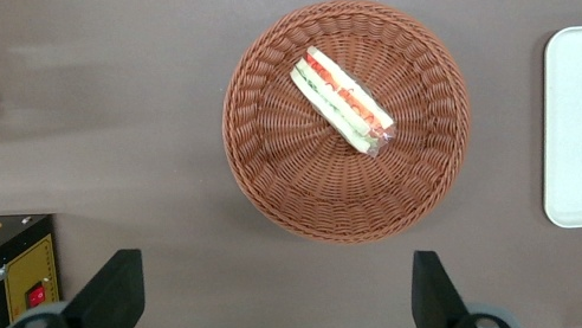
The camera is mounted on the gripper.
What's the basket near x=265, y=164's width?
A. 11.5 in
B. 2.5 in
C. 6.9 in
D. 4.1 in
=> A.
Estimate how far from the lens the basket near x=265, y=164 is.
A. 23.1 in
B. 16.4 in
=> A.
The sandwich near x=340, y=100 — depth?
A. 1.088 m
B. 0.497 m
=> B.
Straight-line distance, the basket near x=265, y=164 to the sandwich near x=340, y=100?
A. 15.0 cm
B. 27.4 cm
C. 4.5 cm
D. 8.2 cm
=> A.
